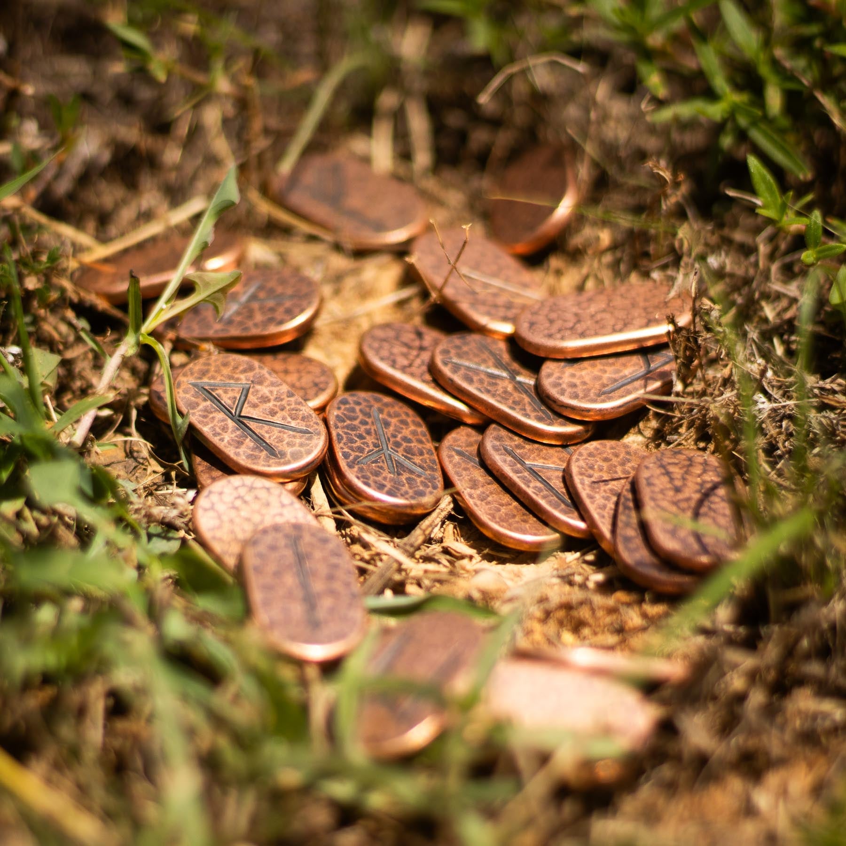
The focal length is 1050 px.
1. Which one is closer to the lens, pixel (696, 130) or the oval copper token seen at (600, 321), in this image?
oval copper token seen at (600, 321)
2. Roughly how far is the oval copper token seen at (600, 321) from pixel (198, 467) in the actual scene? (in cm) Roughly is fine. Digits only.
6
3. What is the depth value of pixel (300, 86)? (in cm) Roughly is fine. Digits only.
19
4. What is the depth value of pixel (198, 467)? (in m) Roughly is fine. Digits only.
0.14
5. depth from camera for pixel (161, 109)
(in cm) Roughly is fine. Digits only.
18
